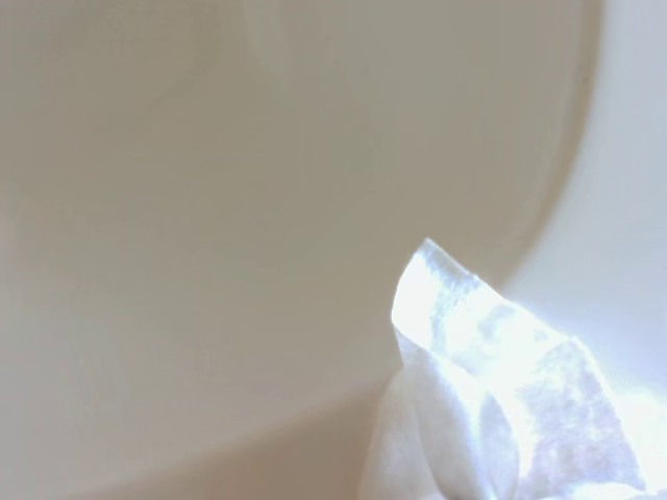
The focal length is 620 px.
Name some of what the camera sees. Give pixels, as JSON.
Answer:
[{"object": "tissue", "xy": [491, 396]}]

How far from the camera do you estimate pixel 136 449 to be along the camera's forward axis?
17.8 centimetres
